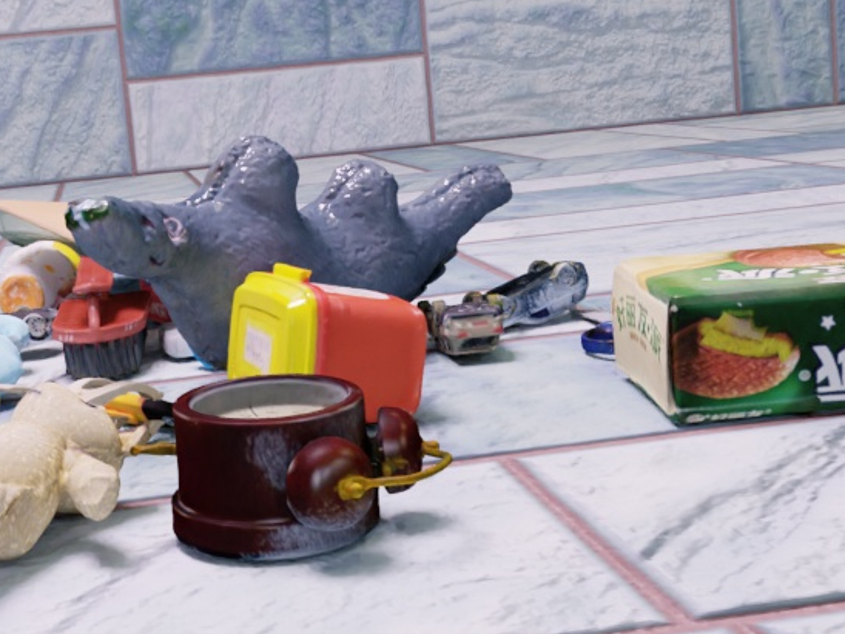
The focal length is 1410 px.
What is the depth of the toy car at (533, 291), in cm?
92.8
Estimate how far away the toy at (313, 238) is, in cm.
82.2
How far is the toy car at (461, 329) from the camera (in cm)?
86.1
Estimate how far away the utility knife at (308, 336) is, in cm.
90.3
